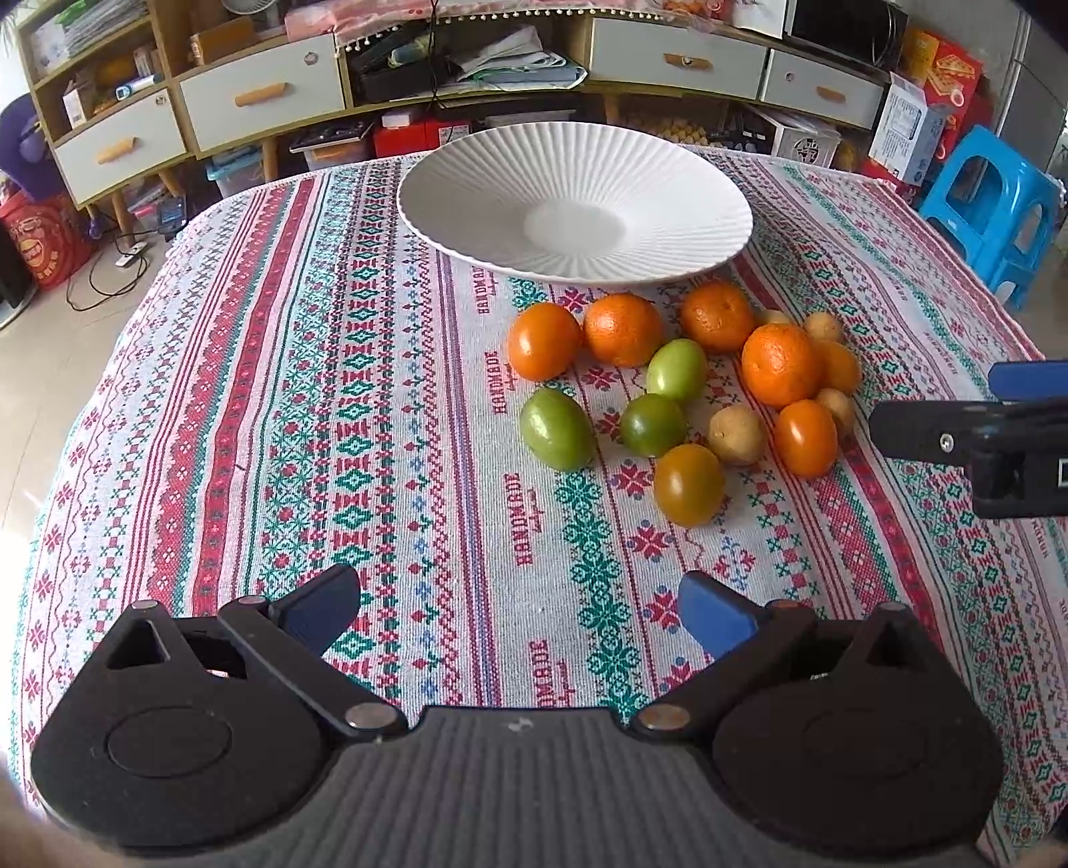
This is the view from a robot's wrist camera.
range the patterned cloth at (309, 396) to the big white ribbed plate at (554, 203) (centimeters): 20.3
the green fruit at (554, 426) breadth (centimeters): 3.3
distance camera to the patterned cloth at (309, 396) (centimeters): 22.8
